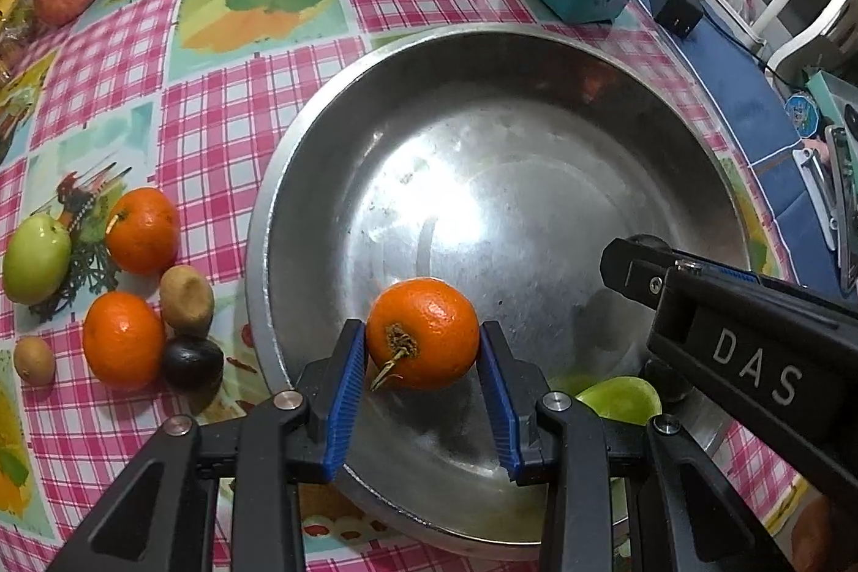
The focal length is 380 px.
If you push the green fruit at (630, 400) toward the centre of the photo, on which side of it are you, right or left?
Right.

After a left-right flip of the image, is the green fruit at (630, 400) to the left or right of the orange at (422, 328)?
Left.

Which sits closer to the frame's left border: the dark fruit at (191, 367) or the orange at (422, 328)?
The dark fruit.

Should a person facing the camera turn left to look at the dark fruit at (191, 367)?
No.

